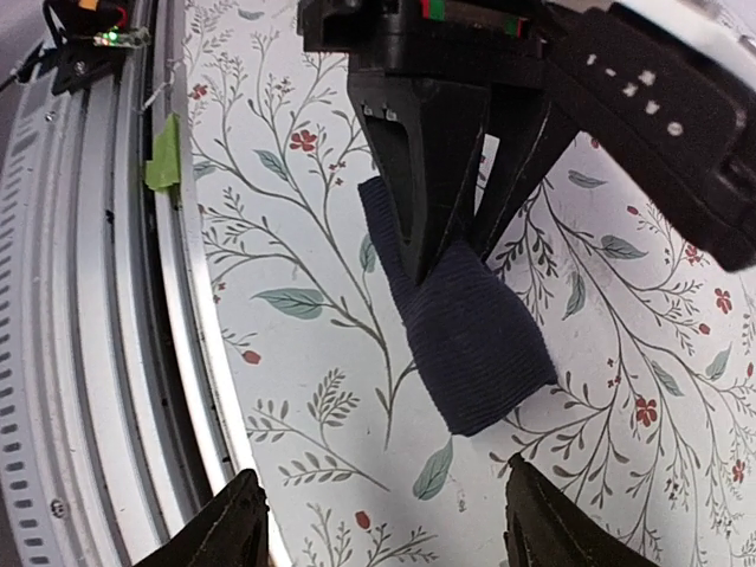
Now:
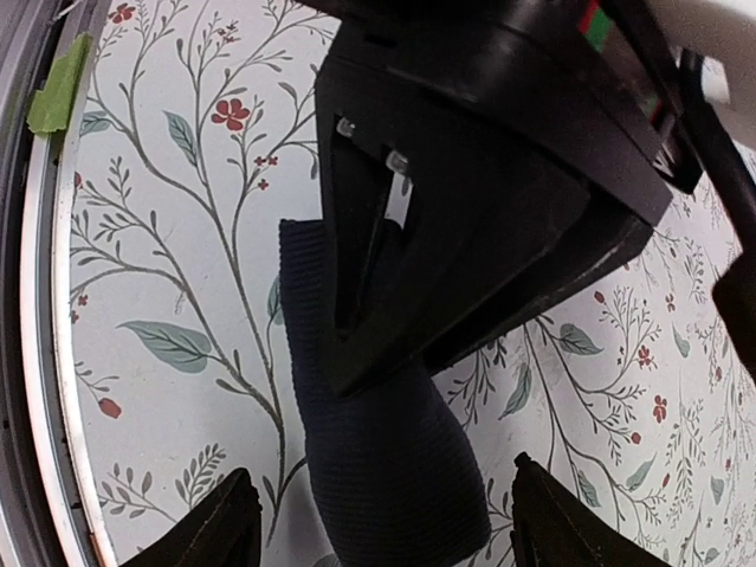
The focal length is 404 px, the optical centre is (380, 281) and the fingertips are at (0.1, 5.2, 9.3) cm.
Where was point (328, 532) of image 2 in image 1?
[427, 383]
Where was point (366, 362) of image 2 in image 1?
[420, 245]
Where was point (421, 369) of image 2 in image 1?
[465, 247]
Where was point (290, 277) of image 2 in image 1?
[372, 218]
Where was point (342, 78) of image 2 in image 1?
[354, 84]
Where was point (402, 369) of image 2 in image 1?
[448, 246]
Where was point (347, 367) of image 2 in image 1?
[410, 260]
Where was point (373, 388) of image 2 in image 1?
[435, 267]
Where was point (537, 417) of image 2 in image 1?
[598, 315]
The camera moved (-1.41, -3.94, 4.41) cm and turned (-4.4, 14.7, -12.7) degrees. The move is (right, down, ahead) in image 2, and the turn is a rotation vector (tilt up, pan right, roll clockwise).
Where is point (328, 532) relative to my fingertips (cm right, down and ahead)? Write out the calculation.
Same point in image 1: (427, 383)
Lens distortion: too large to triangulate
Depth by eye ~ 9.7 cm
Right of the camera ~ -1.5 cm
Down from the camera ~ 7.0 cm
Offset = (right, down, depth) - fingertips = (-1.5, 7.0, 9.7) - (0.1, 5.2, 9.3) = (-1.6, 1.8, 0.4) cm
Is that point where the fingertips would close? maybe
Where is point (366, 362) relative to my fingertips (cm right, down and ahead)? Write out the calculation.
Same point in image 1: (420, 245)
Lens distortion: small
Corrected for the turn = (420, 245) rotated by (4.4, -14.7, 12.7) degrees = (327, 212)
Disparity in y = 212 - 362 = -150 px
Pixels from centre = 212 - 281 = -69 px
Depth = (focal length * move down - pixels from centre * move ahead) / disparity = (404 * (-3.94) - (-69) * 4.41) / (-150) = (-1591.76 - (-304.29)) / (-150) = -1287.47 / (-150) = 8.6 cm
Right of the camera = (x - centre x) * depth / focal length = (366 - 380) * 8.6 / 404 = -0.3 cm
Down from the camera = (y - centre y) * depth / focal length = (362 - 281) * 8.6 / 404 = 1.7 cm
Offset = (right, down, depth) - fingertips = (-0.3, 1.7, 8.6) - (0.1, 5.2, 9.3) = (-0.4, -3.5, -0.7) cm
Is that point where the fingertips would close? no
